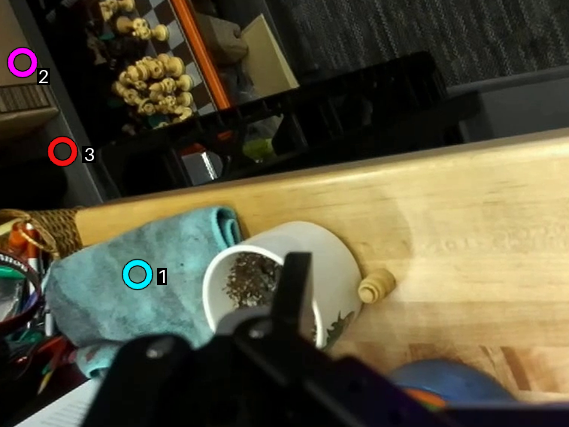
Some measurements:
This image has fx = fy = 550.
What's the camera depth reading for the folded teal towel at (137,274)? 42.2 centimetres.
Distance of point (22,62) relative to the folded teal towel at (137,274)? 60.7 centimetres.
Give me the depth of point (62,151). 94.1 centimetres.
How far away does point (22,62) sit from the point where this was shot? 88.8 centimetres.
